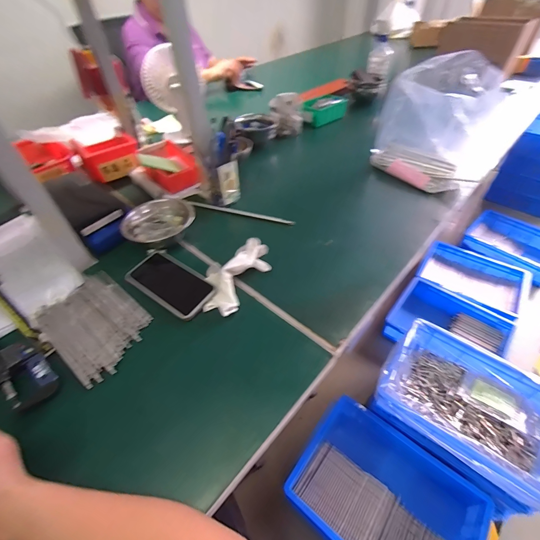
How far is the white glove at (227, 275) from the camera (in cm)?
50.7
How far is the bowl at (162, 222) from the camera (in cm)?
57.0
